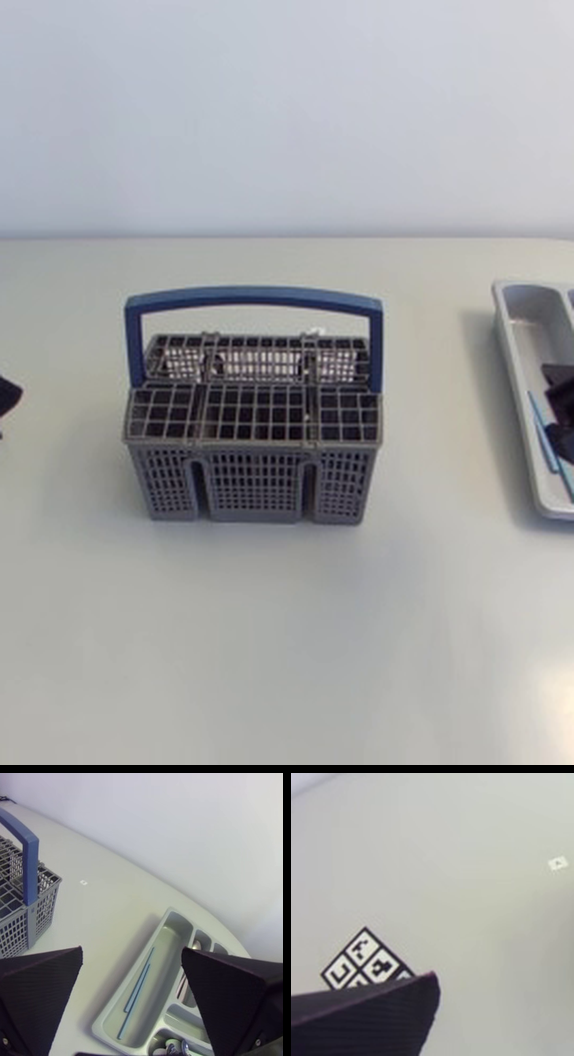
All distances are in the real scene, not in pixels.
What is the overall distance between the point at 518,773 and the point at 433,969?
0.961 ft

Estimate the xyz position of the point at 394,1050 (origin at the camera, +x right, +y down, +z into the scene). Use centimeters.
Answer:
(-1.1, 3.4, 8.9)

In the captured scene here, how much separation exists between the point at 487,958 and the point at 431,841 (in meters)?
0.18

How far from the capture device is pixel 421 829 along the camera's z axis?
45.5 centimetres

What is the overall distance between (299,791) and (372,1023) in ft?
2.20

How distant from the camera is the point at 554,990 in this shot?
28.7 cm

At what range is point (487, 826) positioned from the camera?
419mm

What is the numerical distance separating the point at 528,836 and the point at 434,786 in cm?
18.0

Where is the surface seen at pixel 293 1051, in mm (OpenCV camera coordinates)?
(-25, 23, 57)

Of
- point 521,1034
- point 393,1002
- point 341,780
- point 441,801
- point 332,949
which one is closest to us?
point 393,1002

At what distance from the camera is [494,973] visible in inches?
12.40

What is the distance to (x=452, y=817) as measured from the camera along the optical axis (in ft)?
1.47

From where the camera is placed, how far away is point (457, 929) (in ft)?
1.16

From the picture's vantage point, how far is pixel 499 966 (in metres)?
0.32

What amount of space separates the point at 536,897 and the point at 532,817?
0.386ft

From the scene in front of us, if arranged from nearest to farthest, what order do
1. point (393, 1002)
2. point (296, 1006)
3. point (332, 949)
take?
point (296, 1006), point (393, 1002), point (332, 949)

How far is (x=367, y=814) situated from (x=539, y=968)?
0.34 meters

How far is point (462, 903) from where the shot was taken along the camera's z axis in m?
0.37

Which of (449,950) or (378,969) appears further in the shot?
(449,950)

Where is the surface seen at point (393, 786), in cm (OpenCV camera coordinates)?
(-6.8, -19.2, 53.8)

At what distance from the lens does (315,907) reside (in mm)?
445

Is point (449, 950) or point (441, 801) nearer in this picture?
point (449, 950)

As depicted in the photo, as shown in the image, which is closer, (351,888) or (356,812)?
(351,888)
